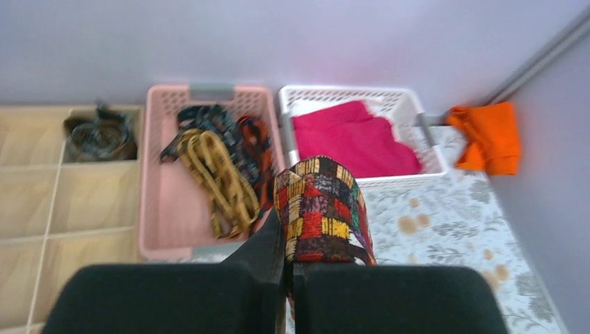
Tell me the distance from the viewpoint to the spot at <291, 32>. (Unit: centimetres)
46.8

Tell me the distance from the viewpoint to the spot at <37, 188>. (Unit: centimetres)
46.3

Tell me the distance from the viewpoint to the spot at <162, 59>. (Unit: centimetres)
46.9

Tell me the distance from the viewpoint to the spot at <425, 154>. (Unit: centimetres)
59.4

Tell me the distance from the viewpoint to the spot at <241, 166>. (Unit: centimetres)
50.0

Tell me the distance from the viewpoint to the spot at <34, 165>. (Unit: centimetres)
47.8

